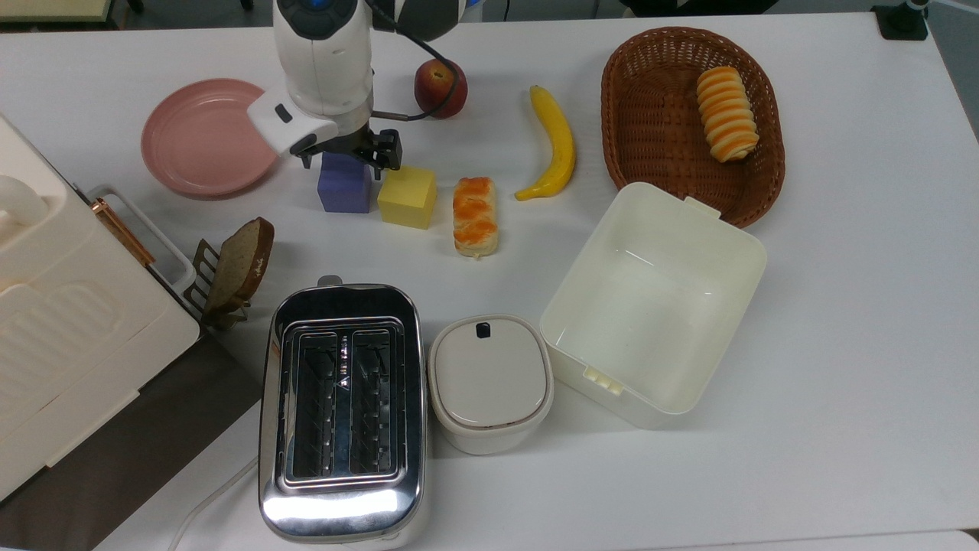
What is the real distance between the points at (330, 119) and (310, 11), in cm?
13.9
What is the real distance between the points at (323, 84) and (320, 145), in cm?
14.9
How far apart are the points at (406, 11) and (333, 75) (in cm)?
10.0
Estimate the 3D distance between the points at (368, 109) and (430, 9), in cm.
12.8
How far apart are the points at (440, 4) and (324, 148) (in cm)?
22.0
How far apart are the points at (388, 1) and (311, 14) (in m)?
0.10
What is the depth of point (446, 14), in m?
0.66
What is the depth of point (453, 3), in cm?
65.8
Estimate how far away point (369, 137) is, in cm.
80.6
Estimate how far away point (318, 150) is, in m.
0.83
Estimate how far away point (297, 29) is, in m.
0.58
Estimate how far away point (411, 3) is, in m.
0.65
